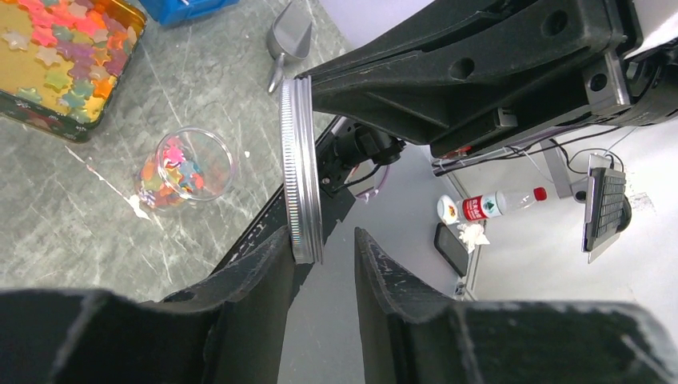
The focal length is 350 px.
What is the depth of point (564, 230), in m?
1.203
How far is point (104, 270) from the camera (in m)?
0.370
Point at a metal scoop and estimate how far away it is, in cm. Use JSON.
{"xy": [288, 39], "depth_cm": 63.7}
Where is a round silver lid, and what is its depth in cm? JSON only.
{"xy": [300, 168], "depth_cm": 13.0}
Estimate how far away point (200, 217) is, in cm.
45.8
